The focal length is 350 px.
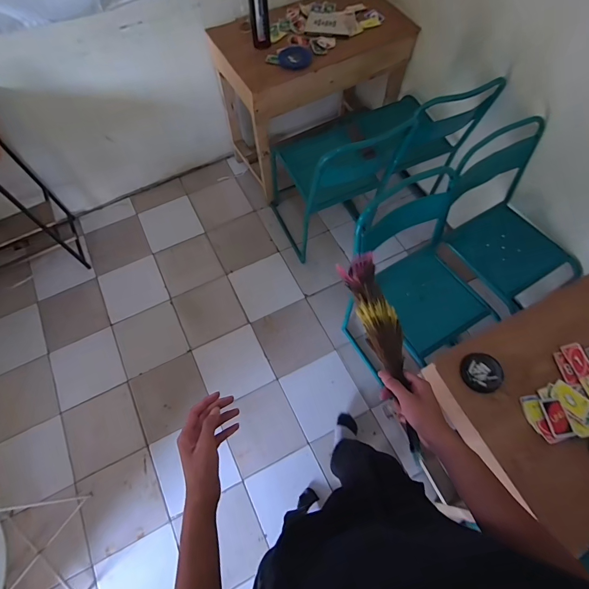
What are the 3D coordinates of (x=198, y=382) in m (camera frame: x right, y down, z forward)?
(-0.420, 0.381, 1.532)

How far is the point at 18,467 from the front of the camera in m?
1.384

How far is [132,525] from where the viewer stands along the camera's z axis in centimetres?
132.1

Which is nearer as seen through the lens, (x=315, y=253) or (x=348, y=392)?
(x=348, y=392)

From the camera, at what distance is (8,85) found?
4.325 ft

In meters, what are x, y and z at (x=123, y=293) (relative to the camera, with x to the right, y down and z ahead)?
(-0.830, -0.003, 1.706)

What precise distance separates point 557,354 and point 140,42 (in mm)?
1813

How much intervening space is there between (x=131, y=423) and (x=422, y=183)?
70.50 inches

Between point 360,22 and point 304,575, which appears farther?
point 360,22

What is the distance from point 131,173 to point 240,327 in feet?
3.447

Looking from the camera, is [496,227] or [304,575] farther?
[496,227]

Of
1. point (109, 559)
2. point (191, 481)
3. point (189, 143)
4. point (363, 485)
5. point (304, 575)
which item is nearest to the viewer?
point (191, 481)

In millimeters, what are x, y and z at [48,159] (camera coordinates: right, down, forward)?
(-1132, -622, 1616)

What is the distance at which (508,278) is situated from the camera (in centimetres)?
132.2

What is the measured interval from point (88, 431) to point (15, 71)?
4.610 feet

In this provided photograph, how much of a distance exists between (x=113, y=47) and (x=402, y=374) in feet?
5.314

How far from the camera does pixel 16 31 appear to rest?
3.977ft

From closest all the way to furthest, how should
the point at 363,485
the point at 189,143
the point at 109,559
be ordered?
the point at 363,485, the point at 109,559, the point at 189,143

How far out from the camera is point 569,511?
2.452ft

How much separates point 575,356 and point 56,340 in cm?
194.4

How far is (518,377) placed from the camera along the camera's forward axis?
857 mm

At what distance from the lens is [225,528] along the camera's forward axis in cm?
127.2

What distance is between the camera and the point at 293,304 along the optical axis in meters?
1.679
